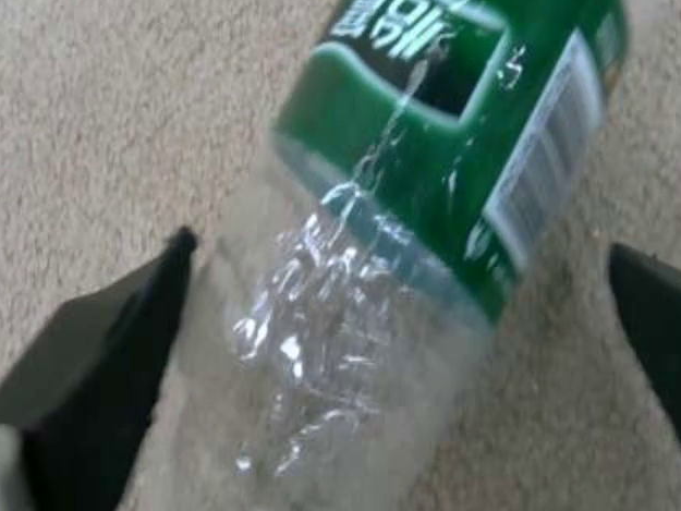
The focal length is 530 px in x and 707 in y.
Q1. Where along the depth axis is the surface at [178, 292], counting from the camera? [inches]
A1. approx. 4.6 in

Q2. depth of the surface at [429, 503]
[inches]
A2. approx. 5.1 in

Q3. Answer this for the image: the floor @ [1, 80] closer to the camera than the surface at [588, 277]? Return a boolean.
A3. false

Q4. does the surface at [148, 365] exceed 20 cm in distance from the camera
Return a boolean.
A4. false

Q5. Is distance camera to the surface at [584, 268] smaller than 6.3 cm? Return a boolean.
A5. false

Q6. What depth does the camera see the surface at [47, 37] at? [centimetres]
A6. approx. 22.1 cm

